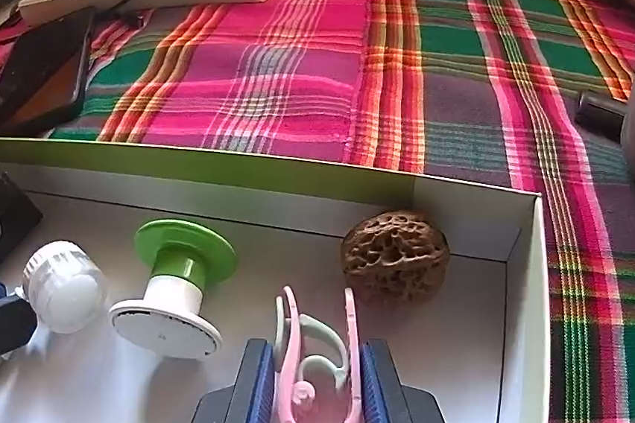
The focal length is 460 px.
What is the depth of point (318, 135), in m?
0.196
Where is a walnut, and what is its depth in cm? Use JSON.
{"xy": [391, 258], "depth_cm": 12.5}
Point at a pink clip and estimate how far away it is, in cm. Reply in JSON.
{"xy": [321, 422], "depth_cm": 11.5}
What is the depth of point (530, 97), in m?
0.205
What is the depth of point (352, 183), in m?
0.137
